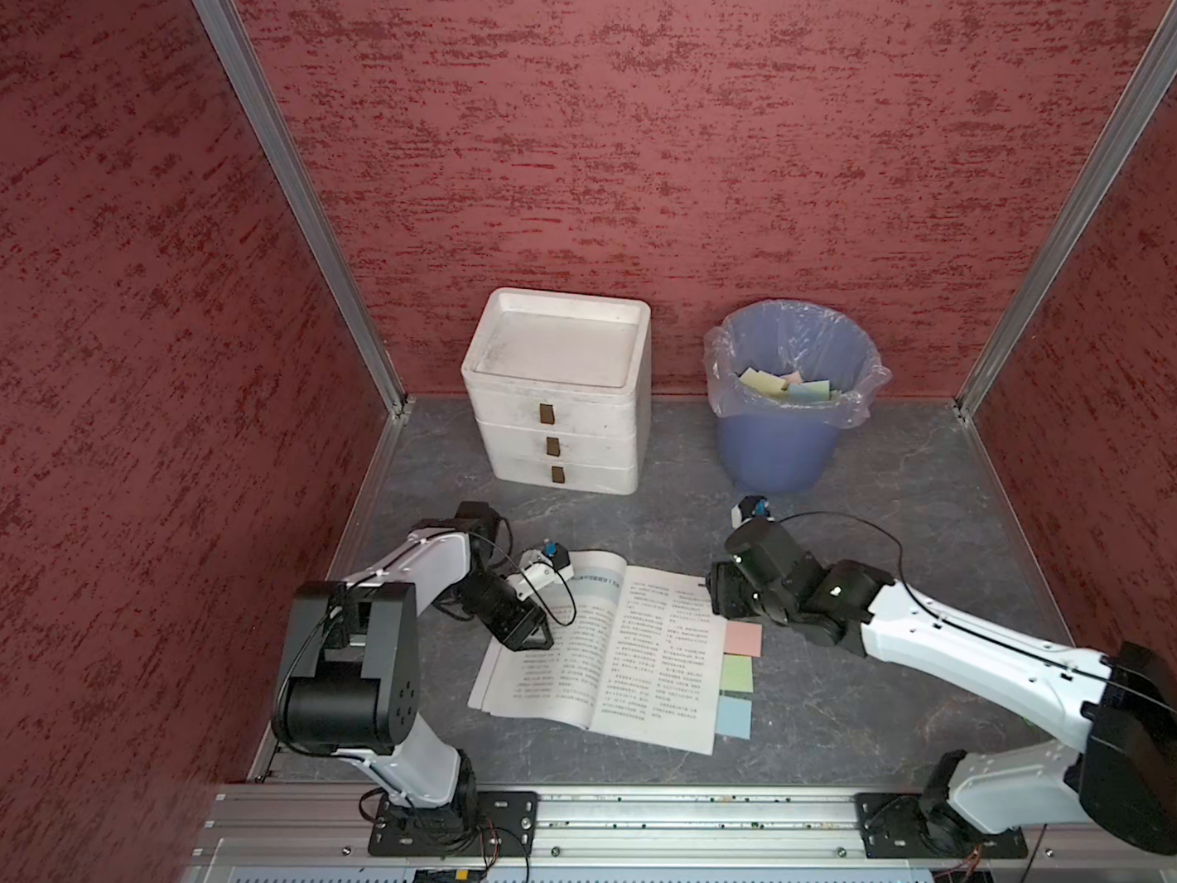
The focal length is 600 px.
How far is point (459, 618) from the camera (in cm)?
79.0
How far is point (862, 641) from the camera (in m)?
0.559
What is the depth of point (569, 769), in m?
0.797
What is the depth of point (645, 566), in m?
0.992
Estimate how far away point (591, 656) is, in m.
0.860
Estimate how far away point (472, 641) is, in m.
0.912
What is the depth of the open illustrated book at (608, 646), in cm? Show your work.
Physical size ≈ 25.4 cm
Edges: (591, 731), (625, 562)
Apparent size = √((625 − 591)² + (731 − 562)²) = 172 px
Distance from the camera = focal length × physical size / apparent size = 600 × 25.4 / 172 = 88.6 cm
